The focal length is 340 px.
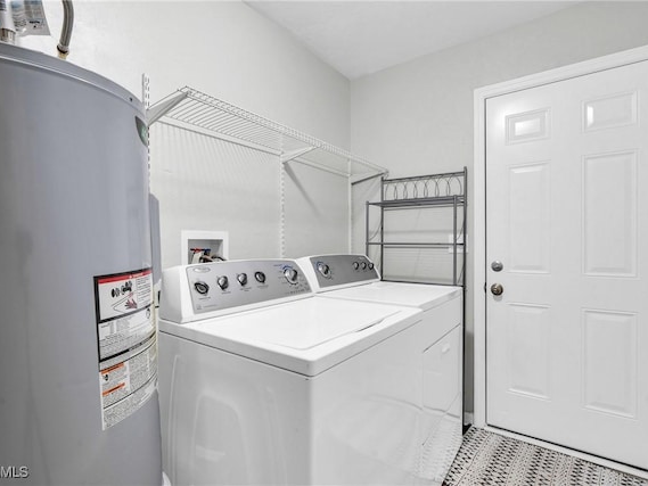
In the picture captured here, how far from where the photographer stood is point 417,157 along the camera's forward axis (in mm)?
2464

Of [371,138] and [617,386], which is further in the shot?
[371,138]

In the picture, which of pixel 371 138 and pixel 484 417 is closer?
pixel 484 417

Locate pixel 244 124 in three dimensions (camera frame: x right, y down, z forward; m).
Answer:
(-0.39, -0.58, 1.65)

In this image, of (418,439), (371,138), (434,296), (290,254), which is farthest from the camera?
(371,138)

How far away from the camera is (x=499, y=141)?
7.01ft

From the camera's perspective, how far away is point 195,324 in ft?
3.34

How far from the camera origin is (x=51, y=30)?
1116mm

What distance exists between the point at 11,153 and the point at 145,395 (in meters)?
0.51

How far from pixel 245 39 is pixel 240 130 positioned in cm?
55

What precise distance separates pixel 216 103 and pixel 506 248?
6.01ft

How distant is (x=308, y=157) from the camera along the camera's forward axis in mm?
2275

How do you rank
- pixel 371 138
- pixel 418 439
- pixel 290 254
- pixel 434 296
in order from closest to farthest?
pixel 418 439 → pixel 434 296 → pixel 290 254 → pixel 371 138

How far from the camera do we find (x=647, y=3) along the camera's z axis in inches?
69.5

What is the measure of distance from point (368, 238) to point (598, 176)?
1422 mm

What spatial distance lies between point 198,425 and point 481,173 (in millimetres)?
2076

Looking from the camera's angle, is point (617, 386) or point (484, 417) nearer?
point (617, 386)

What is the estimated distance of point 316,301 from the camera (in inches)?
58.2

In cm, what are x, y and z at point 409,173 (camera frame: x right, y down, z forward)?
(62, -51, 250)

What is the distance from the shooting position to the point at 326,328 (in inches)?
38.8

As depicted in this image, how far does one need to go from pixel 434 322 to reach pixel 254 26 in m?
1.83

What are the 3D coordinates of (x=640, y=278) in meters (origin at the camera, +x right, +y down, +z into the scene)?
(1.62, 0.18, 1.78)

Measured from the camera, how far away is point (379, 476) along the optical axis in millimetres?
974
